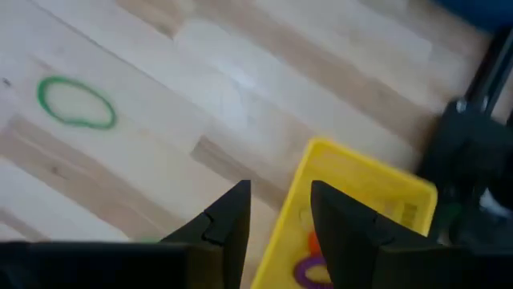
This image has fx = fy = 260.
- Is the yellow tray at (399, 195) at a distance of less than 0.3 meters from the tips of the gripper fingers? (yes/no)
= yes
